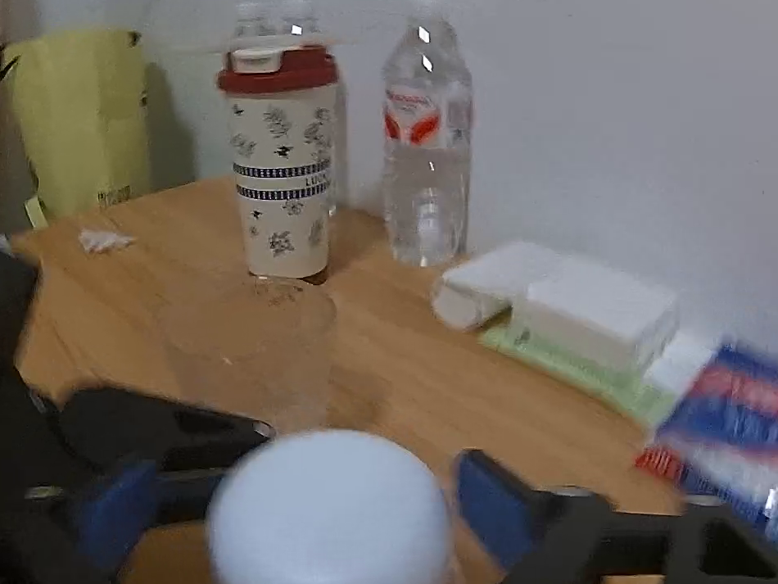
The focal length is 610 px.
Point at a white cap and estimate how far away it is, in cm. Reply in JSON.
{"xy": [328, 524], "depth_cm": 12.6}
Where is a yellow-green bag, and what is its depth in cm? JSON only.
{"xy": [83, 115], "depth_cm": 68.9}
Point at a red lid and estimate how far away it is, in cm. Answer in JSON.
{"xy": [296, 74], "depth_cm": 39.4}
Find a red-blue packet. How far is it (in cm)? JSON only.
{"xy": [756, 435], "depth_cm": 25.4}
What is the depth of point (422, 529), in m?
0.126
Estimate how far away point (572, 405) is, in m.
0.341
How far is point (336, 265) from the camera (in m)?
0.530
